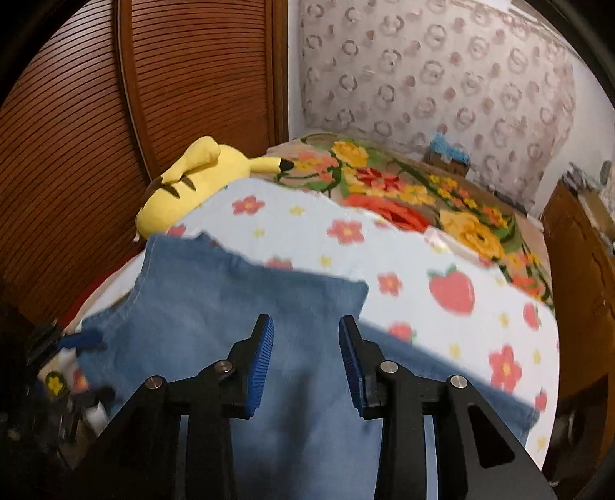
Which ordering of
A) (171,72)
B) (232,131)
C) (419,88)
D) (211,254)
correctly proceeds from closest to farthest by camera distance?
(211,254), (171,72), (232,131), (419,88)

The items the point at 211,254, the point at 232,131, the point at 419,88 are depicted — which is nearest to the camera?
the point at 211,254

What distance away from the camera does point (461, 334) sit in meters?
0.224

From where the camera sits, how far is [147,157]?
0.609 m

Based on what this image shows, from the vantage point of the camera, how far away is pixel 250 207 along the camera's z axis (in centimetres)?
36.3

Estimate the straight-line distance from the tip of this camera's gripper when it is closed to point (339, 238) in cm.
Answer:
20.2

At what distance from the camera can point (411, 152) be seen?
1575 millimetres

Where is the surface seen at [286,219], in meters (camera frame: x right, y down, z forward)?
(-0.028, -0.060, 0.341)

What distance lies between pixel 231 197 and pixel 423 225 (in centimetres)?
61.9

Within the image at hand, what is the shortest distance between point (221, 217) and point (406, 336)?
0.966ft

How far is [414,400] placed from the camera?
2.43 inches

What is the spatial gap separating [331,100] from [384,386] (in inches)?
79.55

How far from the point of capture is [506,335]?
216mm

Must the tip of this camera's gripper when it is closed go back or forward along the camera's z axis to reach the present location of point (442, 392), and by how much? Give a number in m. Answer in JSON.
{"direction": "back", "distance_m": 0.062}

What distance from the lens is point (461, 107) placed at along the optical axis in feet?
3.891

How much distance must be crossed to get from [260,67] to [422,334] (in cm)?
118.3

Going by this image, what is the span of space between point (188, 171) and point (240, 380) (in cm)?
62.0

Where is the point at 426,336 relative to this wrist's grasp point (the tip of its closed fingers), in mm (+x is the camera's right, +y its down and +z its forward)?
(124, 41, 96)

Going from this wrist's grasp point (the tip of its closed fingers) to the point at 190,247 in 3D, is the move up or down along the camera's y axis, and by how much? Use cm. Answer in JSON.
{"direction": "up", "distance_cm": 5.4}

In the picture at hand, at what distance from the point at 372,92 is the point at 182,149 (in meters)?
1.446

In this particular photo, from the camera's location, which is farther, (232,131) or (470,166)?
(470,166)

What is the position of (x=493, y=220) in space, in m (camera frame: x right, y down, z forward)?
(0.804, -0.176, 0.812)

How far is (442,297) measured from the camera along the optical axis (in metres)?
0.256

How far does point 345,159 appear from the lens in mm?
967

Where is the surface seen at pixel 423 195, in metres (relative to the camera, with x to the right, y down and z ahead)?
(0.464, -0.262, 0.864)

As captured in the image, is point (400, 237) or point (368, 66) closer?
point (400, 237)

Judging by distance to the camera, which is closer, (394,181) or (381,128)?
(394,181)
